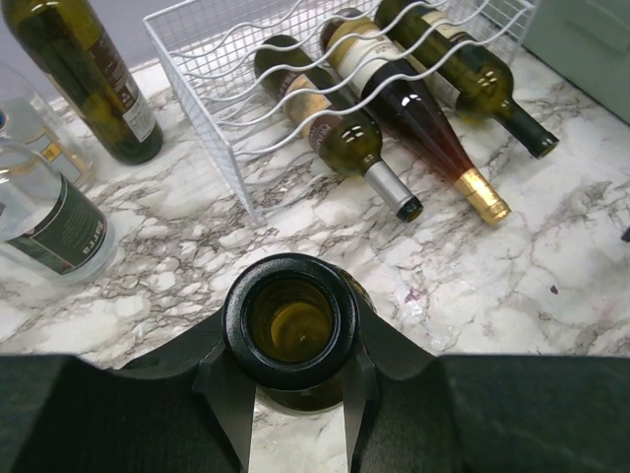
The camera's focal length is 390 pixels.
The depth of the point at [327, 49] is 49.6 cm.
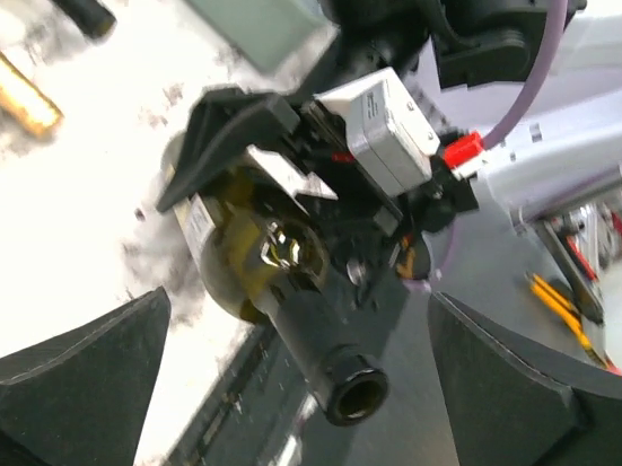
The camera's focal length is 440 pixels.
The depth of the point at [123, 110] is 40.9 cm.
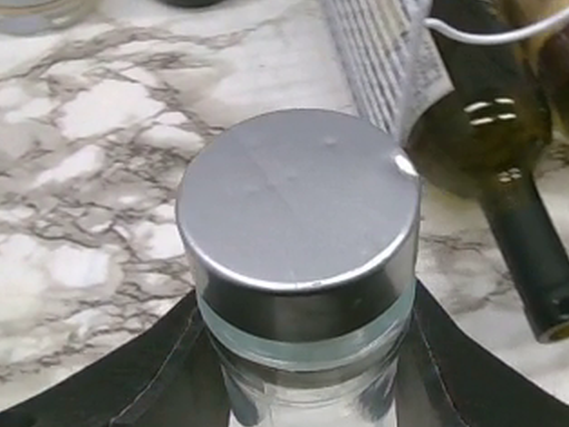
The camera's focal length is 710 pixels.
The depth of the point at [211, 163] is 10.5 cm.
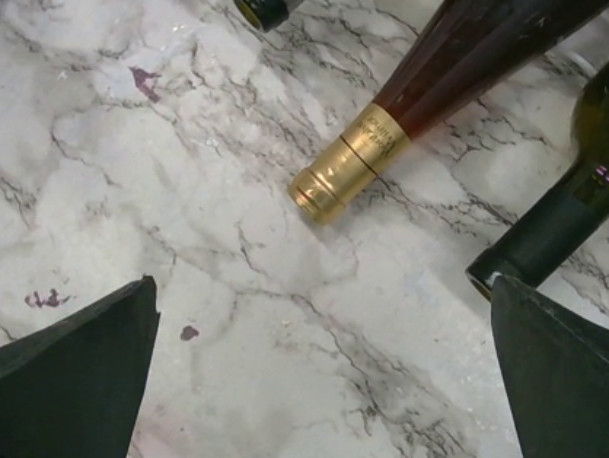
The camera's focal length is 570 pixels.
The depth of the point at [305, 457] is 29.4 cm.
